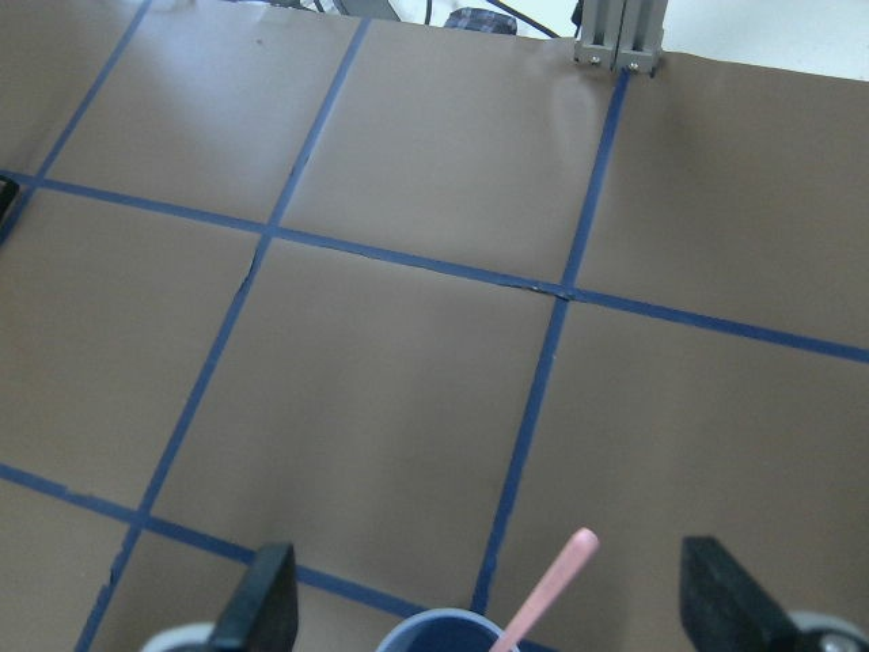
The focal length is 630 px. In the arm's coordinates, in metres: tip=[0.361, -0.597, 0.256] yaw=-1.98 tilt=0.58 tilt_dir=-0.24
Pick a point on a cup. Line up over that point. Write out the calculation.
Cup: at (439, 630)
Going straight down, the gripper lands at: (509, 601)
Error right in the picture ≈ -0.034 m
Error up in the picture ≈ -0.016 m
Picture right, in the arm's axes = (cos(yaw), sin(yaw)) = (cos(-1.98), sin(-1.98)) = (-0.398, -0.917)
Picture up, in the arm's axes = (-sin(yaw), cos(yaw)) = (0.917, -0.398)
Move = error right × picture right + error up × picture up = -0.034 × (-0.398, -0.917) + (-0.016) × (0.917, -0.398) = (-0.001, 0.038) m
New position = tip + move = (0.361, -0.597) + (-0.001, 0.038) = (0.360, -0.559) m
Length of the move = √((-0.001)² + 0.038²) = 0.038 m
Lined up before moving (within 0.02 m)? 0.038 ≥ 0.02, so no
